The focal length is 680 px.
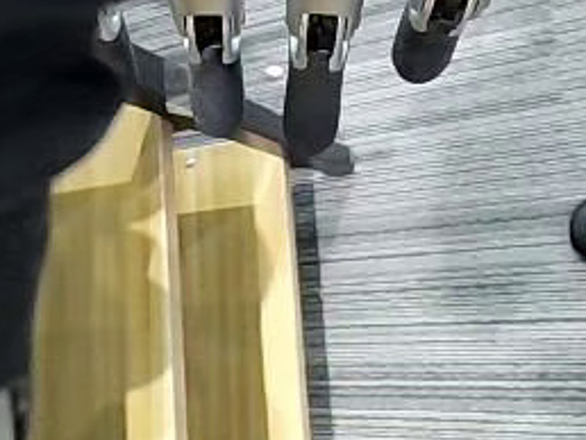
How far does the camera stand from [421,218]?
602mm

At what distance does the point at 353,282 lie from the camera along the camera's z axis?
0.626 metres

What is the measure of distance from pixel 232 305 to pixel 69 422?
0.635ft

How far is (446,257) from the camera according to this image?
592 mm

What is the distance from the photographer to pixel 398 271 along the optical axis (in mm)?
609

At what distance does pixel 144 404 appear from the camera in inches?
14.93

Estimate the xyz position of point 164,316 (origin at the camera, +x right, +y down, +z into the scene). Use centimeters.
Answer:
(-7.2, 5.3, 38.3)

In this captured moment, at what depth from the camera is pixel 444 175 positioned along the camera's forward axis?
59.4cm

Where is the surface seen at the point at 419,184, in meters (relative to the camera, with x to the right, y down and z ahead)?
(0.110, -0.032, 0.604)

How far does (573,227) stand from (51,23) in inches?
21.70

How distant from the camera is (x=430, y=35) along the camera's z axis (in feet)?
0.474

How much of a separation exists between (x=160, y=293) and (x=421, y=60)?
263 mm

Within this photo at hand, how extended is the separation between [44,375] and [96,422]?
0.137 feet

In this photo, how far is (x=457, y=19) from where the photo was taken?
5.47 inches

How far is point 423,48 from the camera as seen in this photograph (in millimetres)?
150

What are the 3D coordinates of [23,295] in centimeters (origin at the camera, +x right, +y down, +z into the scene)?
(-2.6, 0.7, 6.6)

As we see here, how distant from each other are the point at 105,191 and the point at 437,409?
0.354 metres
